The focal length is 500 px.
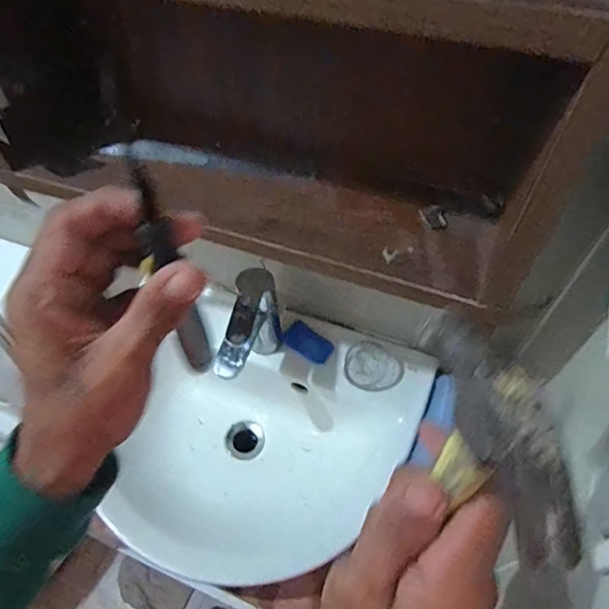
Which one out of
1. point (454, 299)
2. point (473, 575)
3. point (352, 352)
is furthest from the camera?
point (352, 352)

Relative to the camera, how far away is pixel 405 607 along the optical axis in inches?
8.91

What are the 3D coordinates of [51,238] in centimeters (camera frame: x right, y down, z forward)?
(-11.9, -3.1, 23.0)

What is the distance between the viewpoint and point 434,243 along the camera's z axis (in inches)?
17.29

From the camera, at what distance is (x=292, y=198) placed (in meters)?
0.465

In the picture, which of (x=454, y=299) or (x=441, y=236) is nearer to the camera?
(x=454, y=299)

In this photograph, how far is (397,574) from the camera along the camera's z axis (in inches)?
9.23

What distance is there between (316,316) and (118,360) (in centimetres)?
53.3

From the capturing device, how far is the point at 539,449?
0.603ft

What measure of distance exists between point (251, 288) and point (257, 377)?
235 millimetres

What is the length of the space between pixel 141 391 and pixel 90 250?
77mm

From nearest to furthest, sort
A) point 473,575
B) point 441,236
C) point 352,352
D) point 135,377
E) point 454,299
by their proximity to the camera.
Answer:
point 473,575 < point 135,377 < point 454,299 < point 441,236 < point 352,352

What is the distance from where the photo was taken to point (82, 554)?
121.1 cm

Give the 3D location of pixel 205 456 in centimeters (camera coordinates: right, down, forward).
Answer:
(-15.7, 24.0, 77.1)

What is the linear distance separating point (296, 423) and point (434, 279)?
43.2 cm

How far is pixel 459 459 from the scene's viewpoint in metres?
0.225

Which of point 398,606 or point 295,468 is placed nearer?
point 398,606

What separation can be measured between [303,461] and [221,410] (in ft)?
0.504

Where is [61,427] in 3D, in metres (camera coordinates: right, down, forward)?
(-0.121, 0.061, 0.239)

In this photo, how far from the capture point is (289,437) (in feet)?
2.549

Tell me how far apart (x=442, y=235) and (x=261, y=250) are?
0.157 m

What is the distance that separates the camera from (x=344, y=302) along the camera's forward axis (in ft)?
2.471

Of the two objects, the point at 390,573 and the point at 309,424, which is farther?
the point at 309,424
